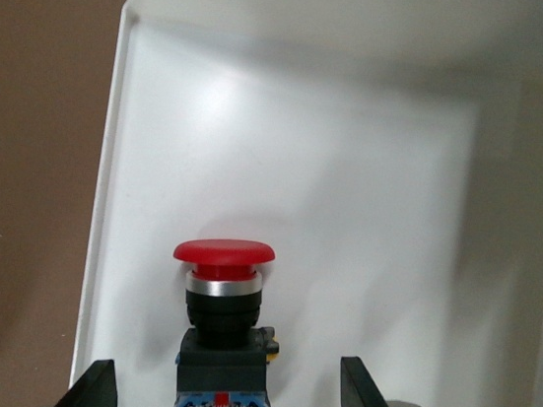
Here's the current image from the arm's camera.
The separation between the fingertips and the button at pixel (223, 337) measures 3 centimetres.
